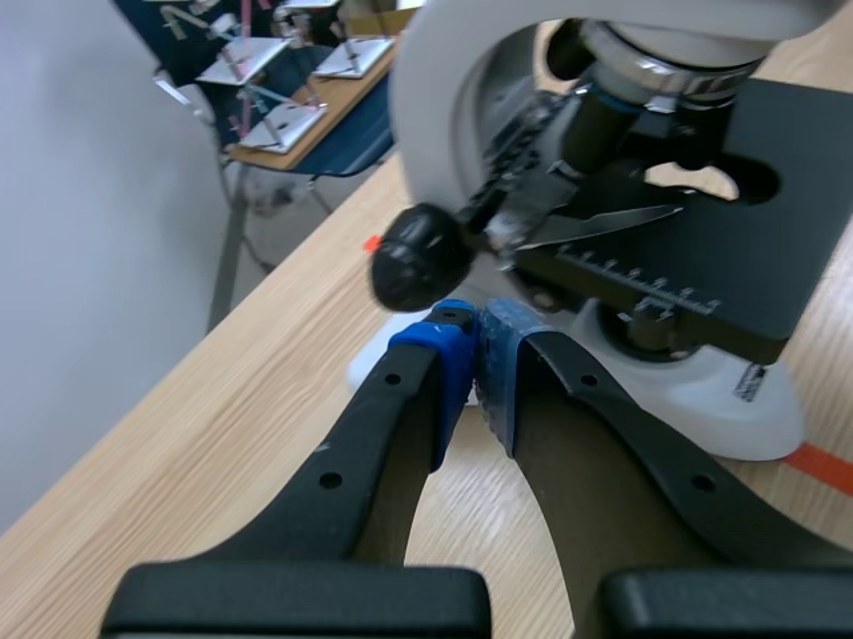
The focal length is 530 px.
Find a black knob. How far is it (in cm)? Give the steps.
Position in the image: (415, 257)
Edges: (387, 230), (449, 292)
Apparent size = √((449 − 387)² + (292 − 230)²) = 88 px
Actual size ≈ 5.0 cm
Distance = focal length × actual size ÷ apparent size = 530 × 5.0 ÷ 88 = 30.1 cm
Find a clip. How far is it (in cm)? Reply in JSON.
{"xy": [587, 228], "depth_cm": 21.5}
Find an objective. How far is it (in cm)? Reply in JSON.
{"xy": [607, 127], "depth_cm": 19.4}
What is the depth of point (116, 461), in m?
0.437
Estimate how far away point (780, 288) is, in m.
0.183
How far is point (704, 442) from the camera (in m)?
0.302
